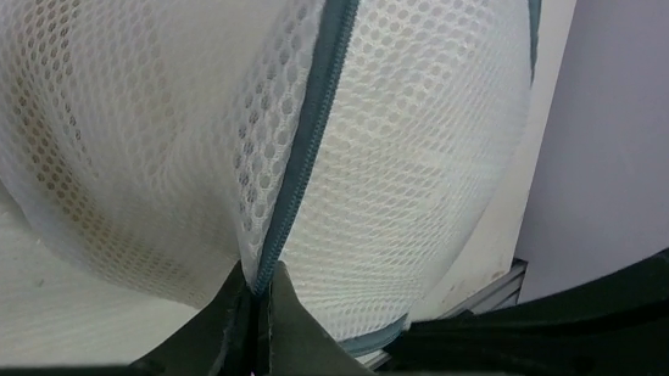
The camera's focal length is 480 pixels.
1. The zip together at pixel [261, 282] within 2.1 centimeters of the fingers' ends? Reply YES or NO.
NO.
